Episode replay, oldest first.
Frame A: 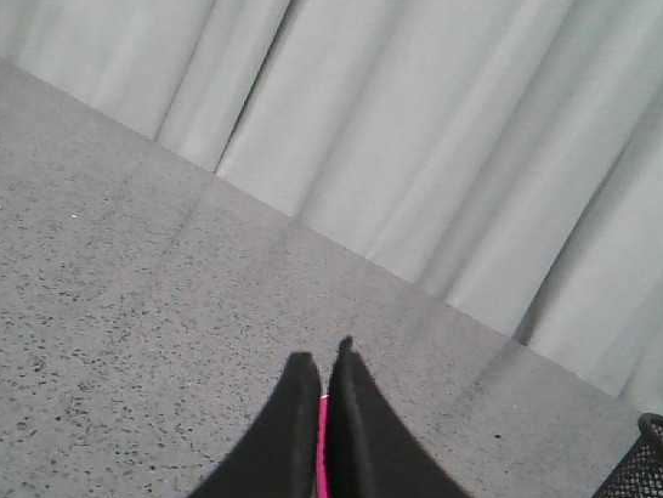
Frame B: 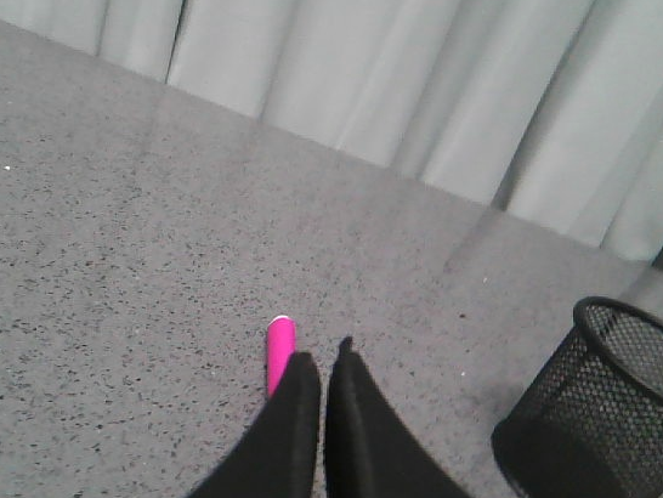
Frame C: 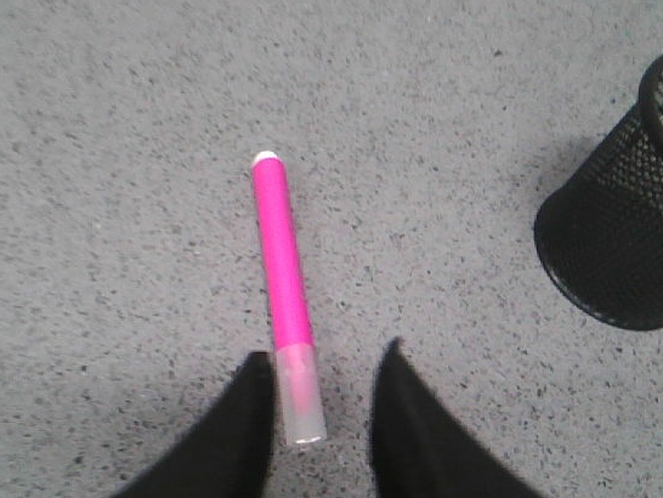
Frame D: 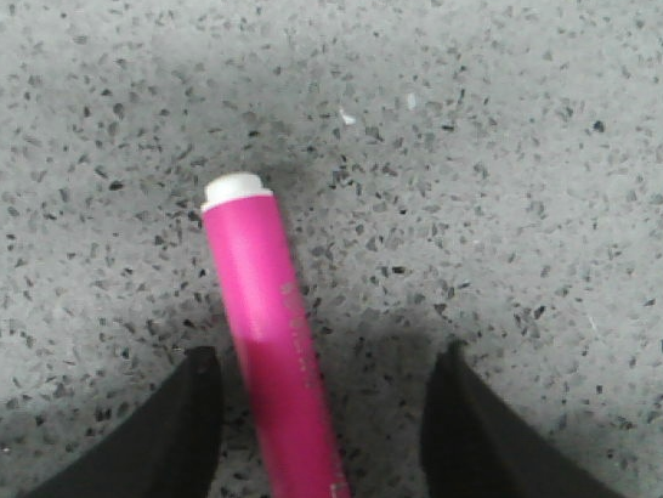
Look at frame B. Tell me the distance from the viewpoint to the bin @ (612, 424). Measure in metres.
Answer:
Approx. 0.288 meters.
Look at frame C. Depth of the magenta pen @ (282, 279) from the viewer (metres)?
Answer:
Approx. 0.252 meters.
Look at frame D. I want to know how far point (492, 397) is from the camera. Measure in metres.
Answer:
Approx. 0.097 meters.
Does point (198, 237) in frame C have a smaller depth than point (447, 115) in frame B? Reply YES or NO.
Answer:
YES.
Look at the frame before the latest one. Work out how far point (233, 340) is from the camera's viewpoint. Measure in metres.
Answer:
Approx. 0.249 meters.
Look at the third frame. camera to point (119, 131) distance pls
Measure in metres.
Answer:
Approx. 0.287 meters.
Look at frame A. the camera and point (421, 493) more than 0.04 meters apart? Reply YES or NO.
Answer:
YES.
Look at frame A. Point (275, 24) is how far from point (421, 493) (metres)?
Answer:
Approx. 0.604 meters.
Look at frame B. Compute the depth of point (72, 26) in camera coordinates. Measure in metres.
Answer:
Approx. 0.596 meters.
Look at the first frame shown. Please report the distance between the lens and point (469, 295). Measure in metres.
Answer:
Approx. 0.703 meters.
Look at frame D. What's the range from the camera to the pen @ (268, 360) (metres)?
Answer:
Approx. 0.117 meters.
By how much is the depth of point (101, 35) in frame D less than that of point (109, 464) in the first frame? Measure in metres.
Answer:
0.097 meters.
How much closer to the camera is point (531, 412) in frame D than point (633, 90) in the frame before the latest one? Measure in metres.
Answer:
0.228 meters.
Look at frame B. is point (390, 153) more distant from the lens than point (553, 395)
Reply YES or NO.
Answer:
YES.
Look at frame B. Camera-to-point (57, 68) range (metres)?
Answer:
Approx. 0.546 meters.
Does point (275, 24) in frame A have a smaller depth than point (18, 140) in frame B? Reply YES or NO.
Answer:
NO.
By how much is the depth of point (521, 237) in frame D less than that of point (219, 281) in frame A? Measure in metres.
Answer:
0.284 meters.
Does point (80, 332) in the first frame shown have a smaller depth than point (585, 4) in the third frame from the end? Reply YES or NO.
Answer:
YES.
